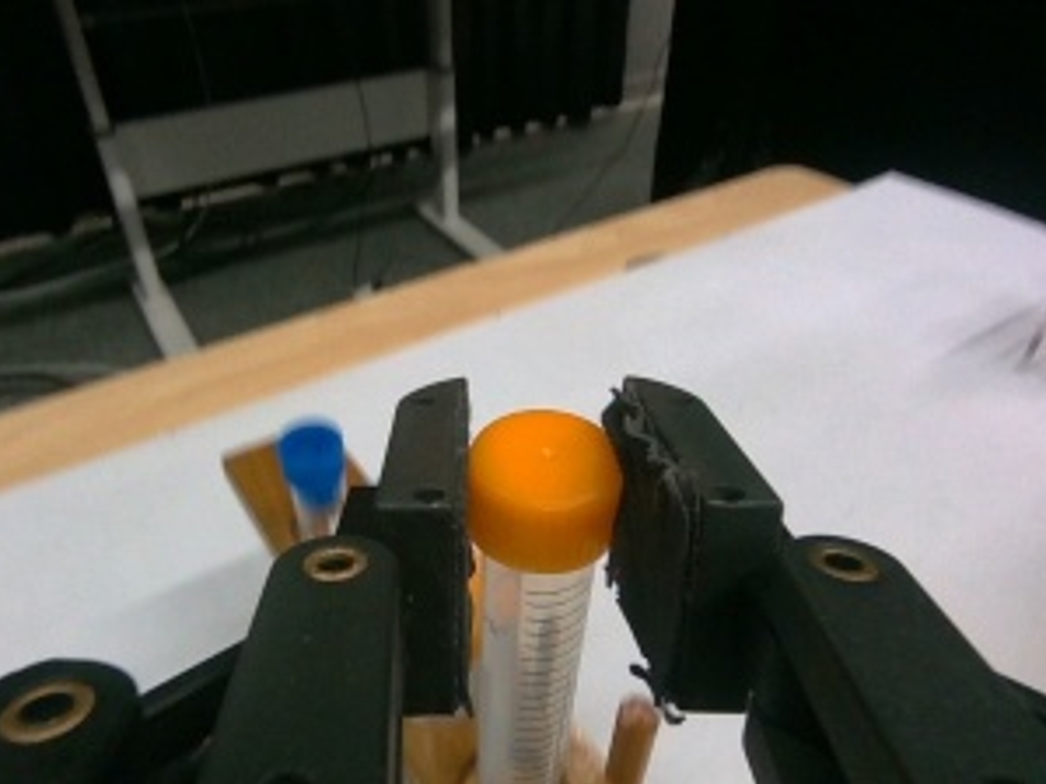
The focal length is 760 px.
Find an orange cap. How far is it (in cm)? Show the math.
Location: (540, 481)
Edges: (545, 411), (545, 572)
Apparent size = 572 - 411 = 161 px
True size ≈ 1.9 cm
Depth = focal length × true size / apparent size = 760 × 1.9 / 161 = 9.0 cm
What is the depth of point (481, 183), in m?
2.22
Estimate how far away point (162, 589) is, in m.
0.31
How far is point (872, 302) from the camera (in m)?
0.47
